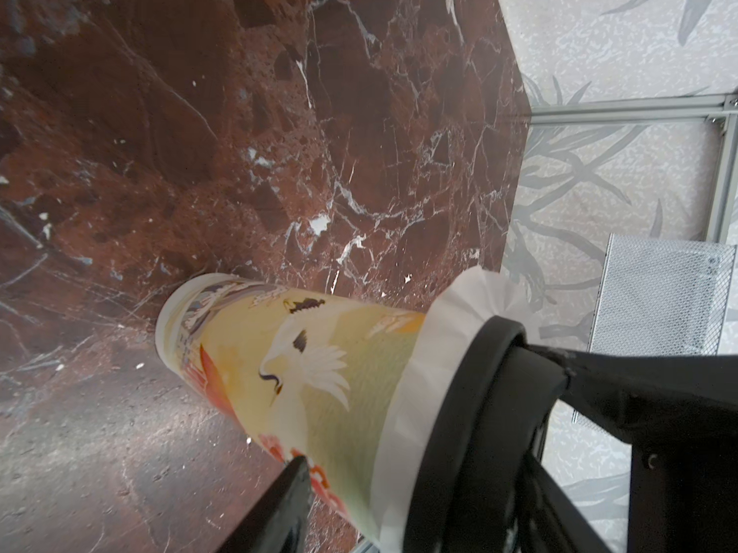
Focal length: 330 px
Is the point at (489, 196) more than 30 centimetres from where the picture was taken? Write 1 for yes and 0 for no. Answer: 1
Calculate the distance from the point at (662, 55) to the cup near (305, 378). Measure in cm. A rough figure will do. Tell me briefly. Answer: Just about 77 centimetres.
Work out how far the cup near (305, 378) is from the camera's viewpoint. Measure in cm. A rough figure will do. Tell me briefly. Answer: 11 centimetres or so.
